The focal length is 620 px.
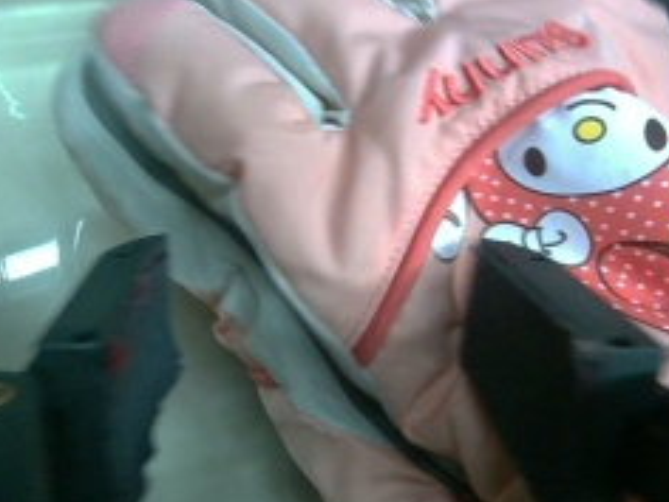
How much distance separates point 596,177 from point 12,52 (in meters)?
0.169

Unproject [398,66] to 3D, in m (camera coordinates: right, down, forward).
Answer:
(0.010, -0.031, 0.107)

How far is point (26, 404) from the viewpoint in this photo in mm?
60

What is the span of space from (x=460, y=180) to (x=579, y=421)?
41mm

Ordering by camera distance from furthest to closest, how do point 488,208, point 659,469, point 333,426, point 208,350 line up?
1. point 208,350
2. point 333,426
3. point 488,208
4. point 659,469

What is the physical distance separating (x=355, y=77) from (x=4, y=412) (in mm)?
77

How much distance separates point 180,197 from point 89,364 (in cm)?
4.3

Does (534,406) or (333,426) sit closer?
(534,406)

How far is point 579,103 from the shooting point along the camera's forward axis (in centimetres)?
10.4

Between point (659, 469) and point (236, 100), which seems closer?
point (659, 469)

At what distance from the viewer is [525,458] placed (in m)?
0.079

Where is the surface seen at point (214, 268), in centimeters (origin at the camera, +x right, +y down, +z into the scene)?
(-2.1, 0.3, 10.6)

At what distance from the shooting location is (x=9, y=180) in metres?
0.169

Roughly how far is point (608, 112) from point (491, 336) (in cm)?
4.4

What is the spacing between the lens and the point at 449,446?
0.313ft

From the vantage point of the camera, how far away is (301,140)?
4.10 inches

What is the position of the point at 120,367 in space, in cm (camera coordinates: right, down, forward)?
(-2.6, 1.4, 7.2)

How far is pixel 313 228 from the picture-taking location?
3.83 inches

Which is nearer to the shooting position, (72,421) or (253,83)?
(72,421)

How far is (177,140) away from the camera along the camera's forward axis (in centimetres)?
10.0

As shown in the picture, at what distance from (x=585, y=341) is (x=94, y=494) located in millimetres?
58

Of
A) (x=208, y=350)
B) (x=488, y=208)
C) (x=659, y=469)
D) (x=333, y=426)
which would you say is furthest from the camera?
(x=208, y=350)

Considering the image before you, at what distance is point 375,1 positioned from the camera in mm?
116
